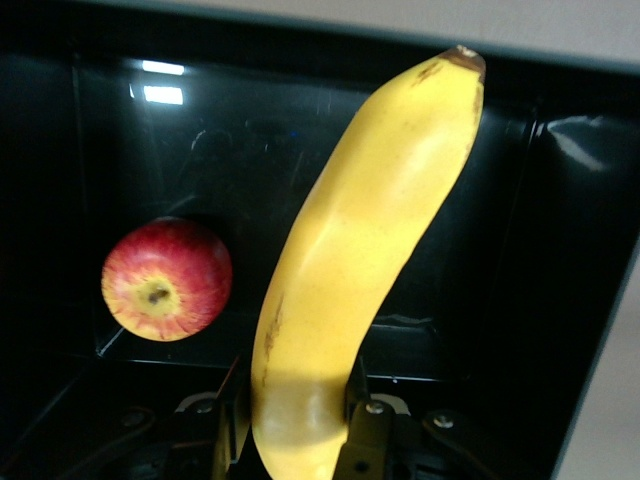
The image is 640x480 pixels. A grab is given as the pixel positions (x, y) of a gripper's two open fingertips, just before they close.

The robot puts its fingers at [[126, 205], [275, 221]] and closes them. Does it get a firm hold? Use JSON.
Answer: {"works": false, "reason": "slips"}

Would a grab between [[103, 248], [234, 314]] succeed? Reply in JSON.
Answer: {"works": true}

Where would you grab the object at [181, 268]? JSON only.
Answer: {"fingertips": [[114, 225], [233, 313]]}

